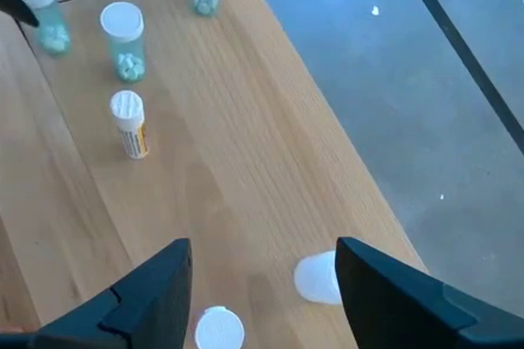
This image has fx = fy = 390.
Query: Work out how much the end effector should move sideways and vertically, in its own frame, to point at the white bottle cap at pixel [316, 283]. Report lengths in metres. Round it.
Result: It's 0.04 m to the right and 0.09 m down.
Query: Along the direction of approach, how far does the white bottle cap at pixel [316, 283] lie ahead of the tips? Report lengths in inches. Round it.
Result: The white bottle cap at pixel [316, 283]: 4 in.
